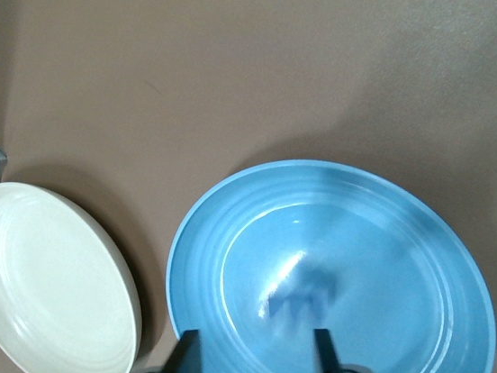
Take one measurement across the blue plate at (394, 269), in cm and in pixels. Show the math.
Real size ≈ 19.2 cm
Edges: (169, 310), (481, 274)
Size in the image = √((481 − 169)² + (310 − 274)²) = 314 px
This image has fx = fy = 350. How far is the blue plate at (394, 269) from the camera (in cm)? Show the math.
Distance from the camera = focal length × real size / size in the image = 350 × 19.2 / 314 = 21.4 cm
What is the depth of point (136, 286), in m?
0.290
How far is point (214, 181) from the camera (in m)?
0.236
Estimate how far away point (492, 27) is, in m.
0.162
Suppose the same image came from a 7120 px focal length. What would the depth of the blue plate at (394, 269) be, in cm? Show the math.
Distance from the camera = focal length × real size / size in the image = 7120 × 19.2 / 314 = 435.4 cm
